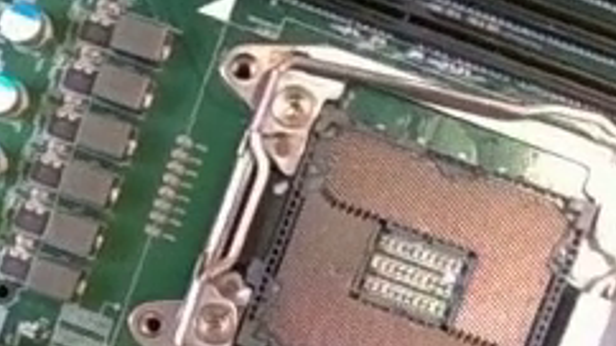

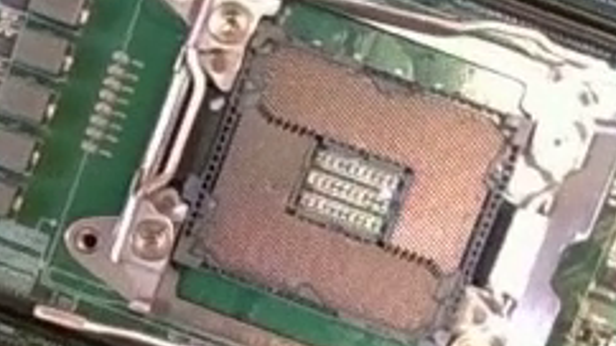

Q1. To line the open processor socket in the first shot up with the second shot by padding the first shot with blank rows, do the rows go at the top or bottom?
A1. Bottom.

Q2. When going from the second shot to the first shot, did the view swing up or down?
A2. Up.

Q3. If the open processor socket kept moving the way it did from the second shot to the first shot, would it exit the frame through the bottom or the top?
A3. The bottom.

